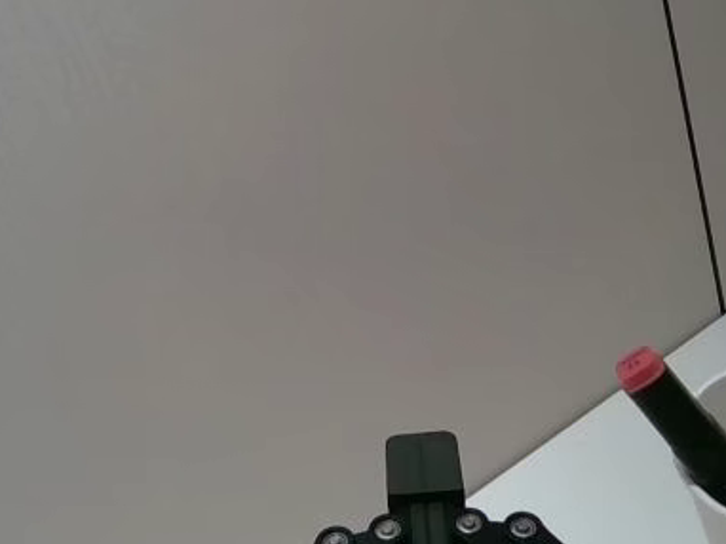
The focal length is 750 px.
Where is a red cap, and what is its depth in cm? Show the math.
Pixel: (641, 368)
Edges: (618, 379), (661, 358)
Apparent span = sqrt((661 - 618)**2 + (379 - 358)**2) = 48 px
Physical span ~ 1.3 cm
Depth = focal length * physical span / apparent span = 750 * 1.3 / 48 = 20.3 cm
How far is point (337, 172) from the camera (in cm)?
34.6
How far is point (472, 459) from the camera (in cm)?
40.6
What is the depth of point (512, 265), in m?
0.404
